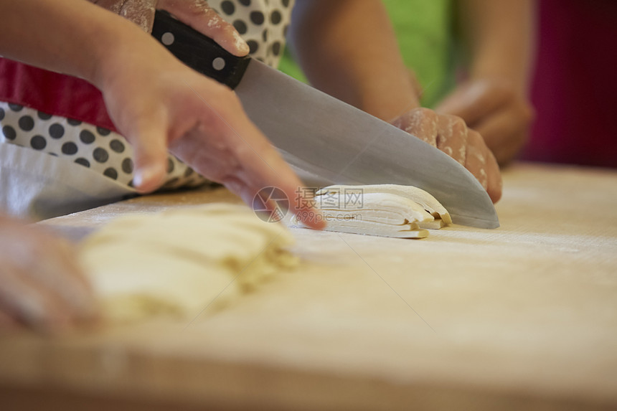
- depth from camera for the kitchen knife
- 664 millimeters
- In the real world, how long is the kitchen knife?
- 301 millimeters
